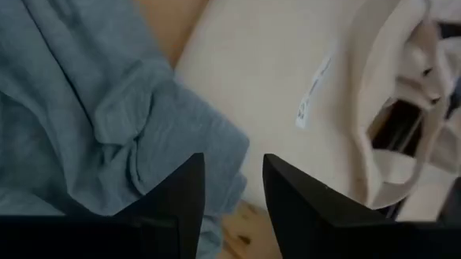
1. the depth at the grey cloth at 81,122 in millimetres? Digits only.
147
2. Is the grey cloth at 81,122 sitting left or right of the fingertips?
left
